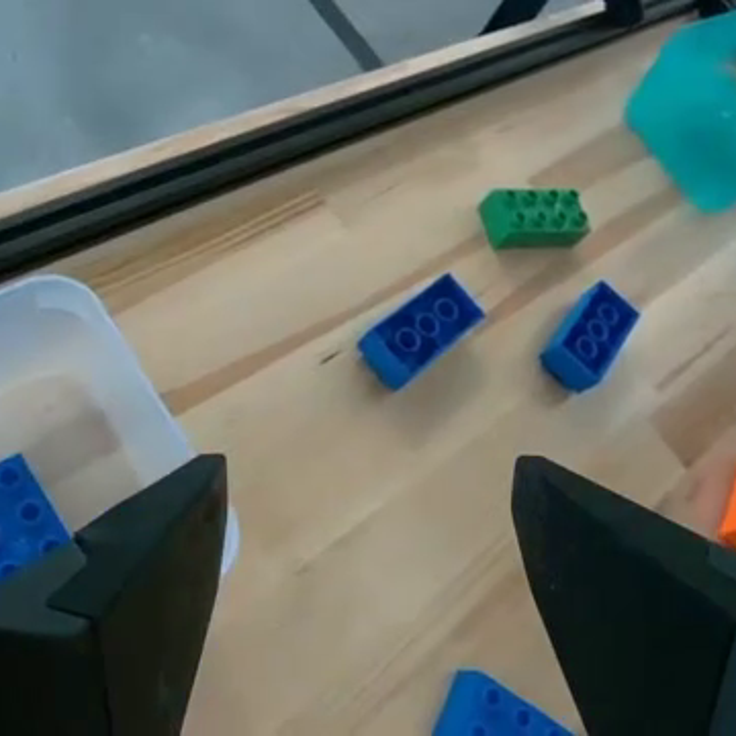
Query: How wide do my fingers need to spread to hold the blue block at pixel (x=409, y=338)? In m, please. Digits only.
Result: 0.032
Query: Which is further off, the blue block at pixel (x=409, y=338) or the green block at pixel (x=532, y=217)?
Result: green block
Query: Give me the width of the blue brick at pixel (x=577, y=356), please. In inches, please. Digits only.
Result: 1.4
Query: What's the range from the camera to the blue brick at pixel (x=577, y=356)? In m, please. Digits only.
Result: 0.370
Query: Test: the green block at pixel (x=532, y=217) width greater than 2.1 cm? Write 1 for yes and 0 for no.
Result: 1
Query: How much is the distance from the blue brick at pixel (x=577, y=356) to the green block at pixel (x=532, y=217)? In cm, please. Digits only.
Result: 9.5
